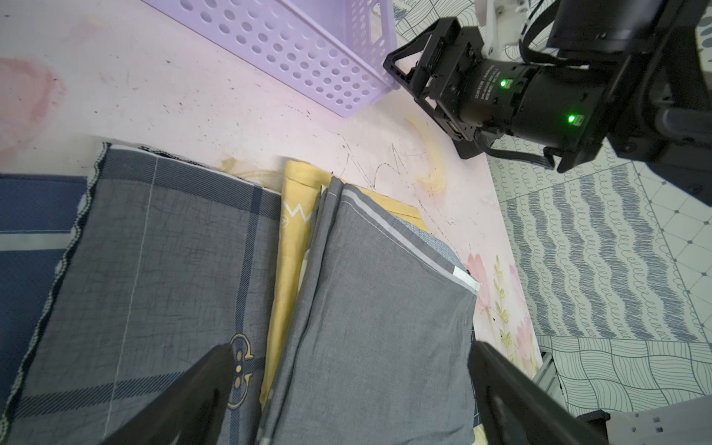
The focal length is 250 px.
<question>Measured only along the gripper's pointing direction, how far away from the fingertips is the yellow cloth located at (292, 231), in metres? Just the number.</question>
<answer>0.121</answer>
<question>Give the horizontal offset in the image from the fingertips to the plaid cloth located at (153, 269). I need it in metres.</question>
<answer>left by 0.121</answer>
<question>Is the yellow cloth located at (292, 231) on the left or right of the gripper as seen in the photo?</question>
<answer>left</answer>
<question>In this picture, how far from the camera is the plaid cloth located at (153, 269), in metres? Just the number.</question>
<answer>0.152</answer>
